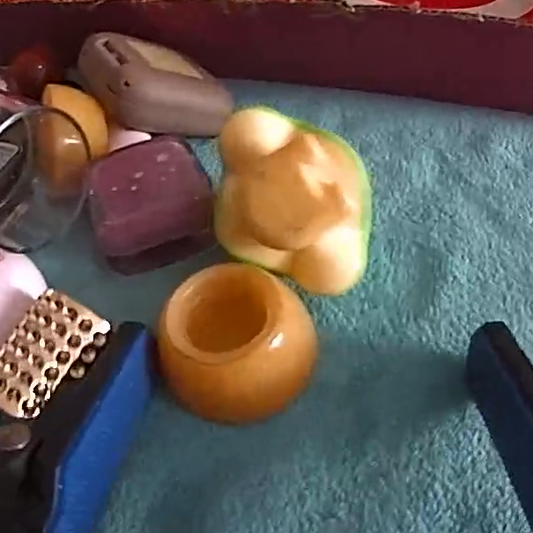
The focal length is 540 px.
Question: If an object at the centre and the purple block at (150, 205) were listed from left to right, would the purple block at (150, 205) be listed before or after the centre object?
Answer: Before

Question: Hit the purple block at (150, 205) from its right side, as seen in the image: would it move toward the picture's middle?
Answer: No

